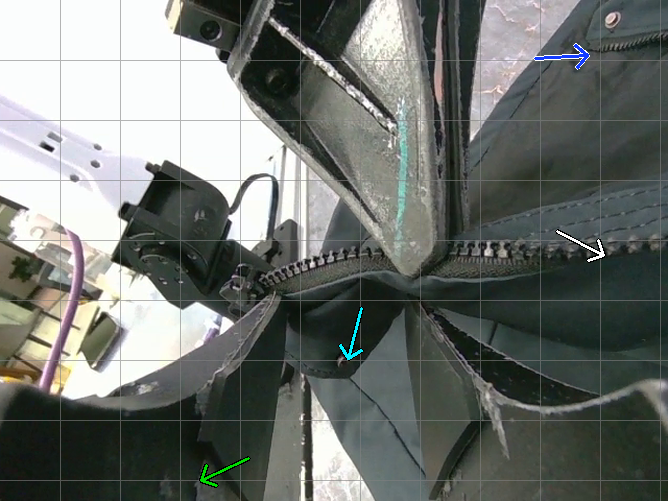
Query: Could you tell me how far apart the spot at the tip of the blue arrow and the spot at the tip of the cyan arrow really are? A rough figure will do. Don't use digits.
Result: Twenty-eight centimetres
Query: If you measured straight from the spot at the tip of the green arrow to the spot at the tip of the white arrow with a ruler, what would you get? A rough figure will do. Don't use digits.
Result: Eight centimetres
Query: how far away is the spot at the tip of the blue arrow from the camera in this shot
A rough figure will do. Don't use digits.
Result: Thirty centimetres
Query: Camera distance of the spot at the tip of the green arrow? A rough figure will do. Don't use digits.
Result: Seven centimetres
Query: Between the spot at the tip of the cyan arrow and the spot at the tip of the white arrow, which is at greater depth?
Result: The spot at the tip of the cyan arrow
